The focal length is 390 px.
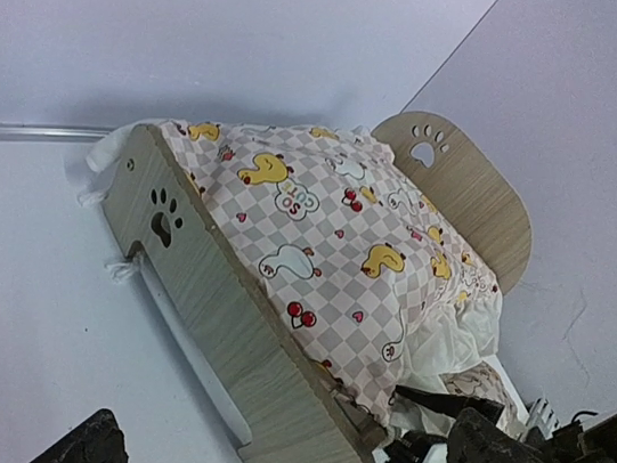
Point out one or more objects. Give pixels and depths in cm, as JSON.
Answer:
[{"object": "low footboard", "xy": [220, 324], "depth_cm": 31.0}]

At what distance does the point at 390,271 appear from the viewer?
13.51 inches

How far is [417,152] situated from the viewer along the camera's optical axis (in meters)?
0.676

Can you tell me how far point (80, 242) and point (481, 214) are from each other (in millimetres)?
598

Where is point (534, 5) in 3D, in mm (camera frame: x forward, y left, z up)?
(661, -502, 497)

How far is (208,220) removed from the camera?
0.307 meters

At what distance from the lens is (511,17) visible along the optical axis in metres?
0.703

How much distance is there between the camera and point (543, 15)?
65.1 cm

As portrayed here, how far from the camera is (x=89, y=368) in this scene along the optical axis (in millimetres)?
306

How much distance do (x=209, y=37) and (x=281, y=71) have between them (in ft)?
0.530

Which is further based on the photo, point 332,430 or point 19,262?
point 19,262

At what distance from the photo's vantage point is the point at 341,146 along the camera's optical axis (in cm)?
46.5

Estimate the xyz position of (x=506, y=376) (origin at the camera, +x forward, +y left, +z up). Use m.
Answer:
(0.713, -0.422, -0.303)

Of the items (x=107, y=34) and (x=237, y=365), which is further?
(x=107, y=34)

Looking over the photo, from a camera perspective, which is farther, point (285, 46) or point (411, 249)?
point (285, 46)

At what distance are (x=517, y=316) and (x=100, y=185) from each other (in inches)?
32.06

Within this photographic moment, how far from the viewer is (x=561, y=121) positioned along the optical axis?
2.174 ft

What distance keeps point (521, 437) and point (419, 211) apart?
491 mm
